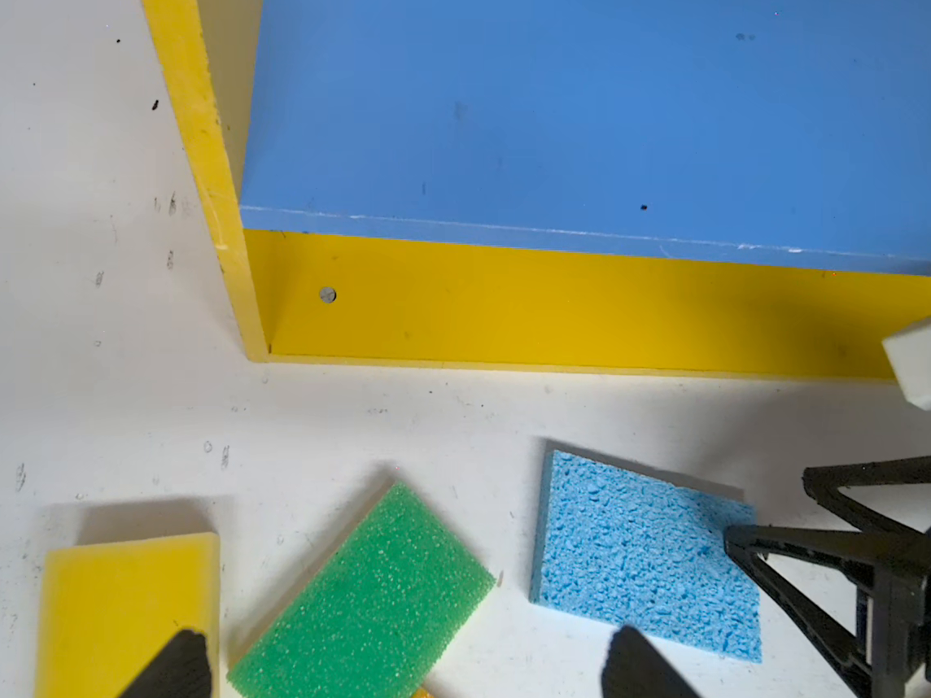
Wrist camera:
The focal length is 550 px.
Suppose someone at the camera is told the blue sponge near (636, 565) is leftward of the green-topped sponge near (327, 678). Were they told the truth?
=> no
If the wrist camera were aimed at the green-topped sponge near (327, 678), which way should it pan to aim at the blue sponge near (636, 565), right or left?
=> right
